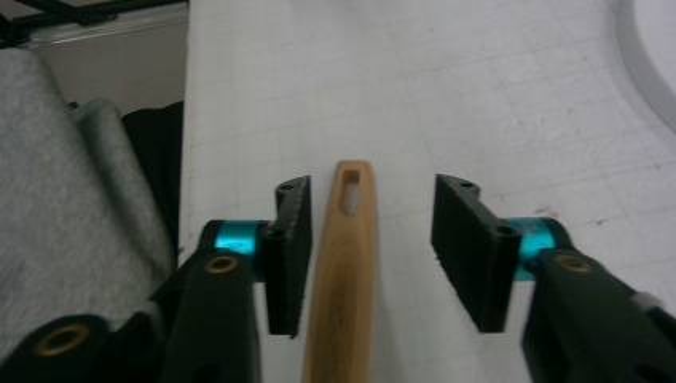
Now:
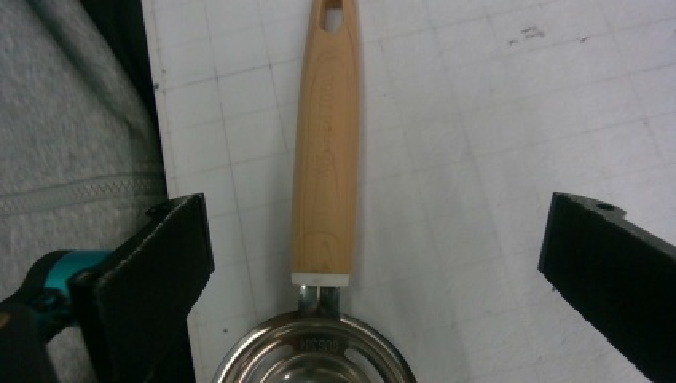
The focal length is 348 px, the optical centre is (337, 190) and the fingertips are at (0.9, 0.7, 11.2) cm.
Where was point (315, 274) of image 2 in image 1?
out of view
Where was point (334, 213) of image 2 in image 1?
out of view
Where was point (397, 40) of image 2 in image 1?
[413, 216]
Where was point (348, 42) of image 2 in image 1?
[364, 223]
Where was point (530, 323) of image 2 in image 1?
out of view
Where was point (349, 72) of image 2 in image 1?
[364, 256]
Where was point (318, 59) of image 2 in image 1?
[332, 245]
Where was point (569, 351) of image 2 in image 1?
out of view
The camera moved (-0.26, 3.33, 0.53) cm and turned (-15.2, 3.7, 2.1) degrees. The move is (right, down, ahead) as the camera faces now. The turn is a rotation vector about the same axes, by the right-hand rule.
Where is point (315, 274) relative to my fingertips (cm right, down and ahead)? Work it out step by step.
Match in image 1: out of view, so can't triangulate
Depth ≈ 11.9 cm
Right of the camera = (x - centre x) × depth / focal length = (315 - 337) × 11.9 / 348 = -0.8 cm
Down from the camera = (y - centre y) × depth / focal length = (274 - 190) × 11.9 / 348 = 2.9 cm
From the fingertips = (right, down, depth) - fingertips = (-0.8, 2.9, 11.9) - (0.9, 0.7, 11.2) = (-1.7, 2.2, 0.7) cm
Between the fingers? no
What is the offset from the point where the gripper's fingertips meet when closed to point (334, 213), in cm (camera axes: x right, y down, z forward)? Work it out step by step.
Match in image 1: out of view, so can't triangulate
Depth ≈ 12.2 cm
Right of the camera = (x - centre x) × depth / focal length = (334 - 337) × 12.2 / 348 = -0.1 cm
Down from the camera = (y - centre y) × depth / focal length = (213 - 190) × 12.2 / 348 = 0.8 cm
From the fingertips = (right, down, depth) - fingertips = (-0.1, 0.8, 12.2) - (0.9, 0.7, 11.2) = (-1.0, 0.1, 1.0) cm
Between the fingers? maybe
